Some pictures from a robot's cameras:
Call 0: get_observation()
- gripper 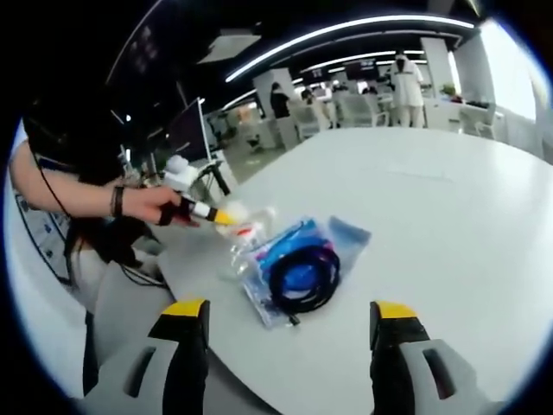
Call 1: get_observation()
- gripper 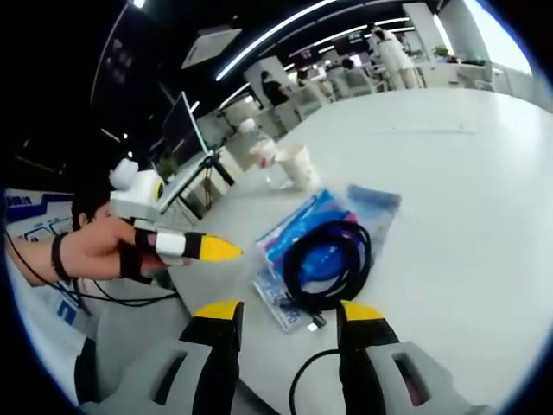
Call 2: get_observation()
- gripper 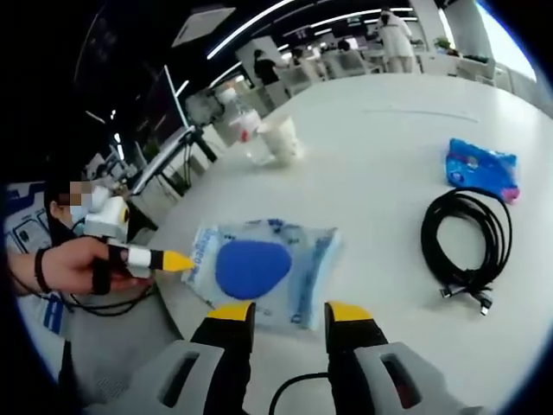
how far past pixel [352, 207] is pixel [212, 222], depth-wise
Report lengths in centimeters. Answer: Taking pixel [352, 207] as the reference, pixel [212, 222] is farther away by 11.4 centimetres.
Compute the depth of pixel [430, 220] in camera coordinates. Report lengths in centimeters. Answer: Pixel [430, 220] appears at a camera distance of 14.0 centimetres.
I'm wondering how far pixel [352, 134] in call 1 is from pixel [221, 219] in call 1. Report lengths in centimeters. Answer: The distance of pixel [221, 219] in call 1 from pixel [352, 134] in call 1 is about 44.2 centimetres.
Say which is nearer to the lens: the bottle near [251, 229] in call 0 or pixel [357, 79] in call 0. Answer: In the comparison between the bottle near [251, 229] in call 0 and pixel [357, 79] in call 0, the closer to the camera is the bottle near [251, 229] in call 0.
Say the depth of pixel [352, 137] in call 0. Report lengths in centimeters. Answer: From where the picture was taken, pixel [352, 137] in call 0 is about 81.5 centimetres away.
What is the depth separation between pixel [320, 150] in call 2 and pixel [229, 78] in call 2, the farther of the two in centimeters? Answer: The depth of pixel [229, 78] in call 2 minus the depth of pixel [320, 150] in call 2 comes out to 306.3 centimetres.
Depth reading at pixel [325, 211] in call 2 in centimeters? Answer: Relative to the camera, pixel [325, 211] in call 2 sits at a depth of 21.9 centimetres.
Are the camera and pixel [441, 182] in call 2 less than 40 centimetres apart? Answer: Yep
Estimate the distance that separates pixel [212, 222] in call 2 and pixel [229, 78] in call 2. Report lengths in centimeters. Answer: Taking depth into account, pixel [212, 222] in call 2 and pixel [229, 78] in call 2 are 471.8 centimetres apart.
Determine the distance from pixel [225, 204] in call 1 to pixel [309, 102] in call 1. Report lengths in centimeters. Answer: A string stretched from pixel [225, 204] in call 1 to pixel [309, 102] in call 1 would measure 247.4 centimetres.
